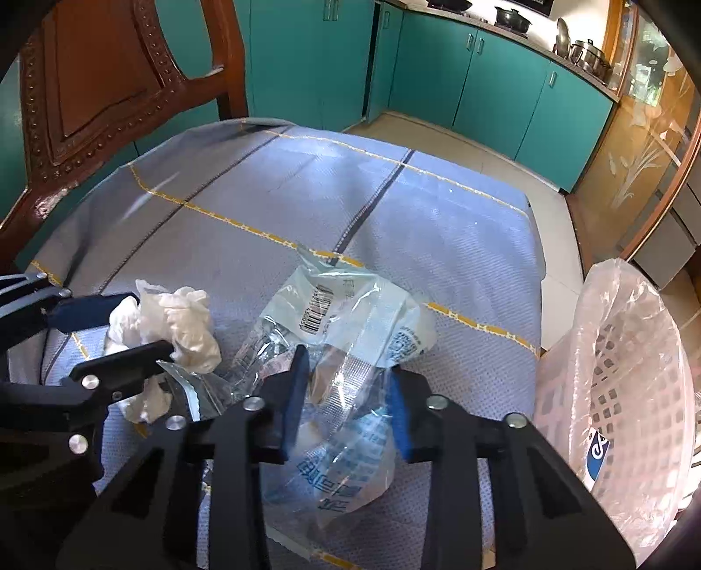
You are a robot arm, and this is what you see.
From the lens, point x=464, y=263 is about 18.6 centimetres away.
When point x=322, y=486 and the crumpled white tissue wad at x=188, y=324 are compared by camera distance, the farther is the crumpled white tissue wad at x=188, y=324.
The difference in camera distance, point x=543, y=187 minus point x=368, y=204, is 98.8 centimetres.
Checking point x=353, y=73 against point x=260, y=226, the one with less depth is point x=260, y=226.
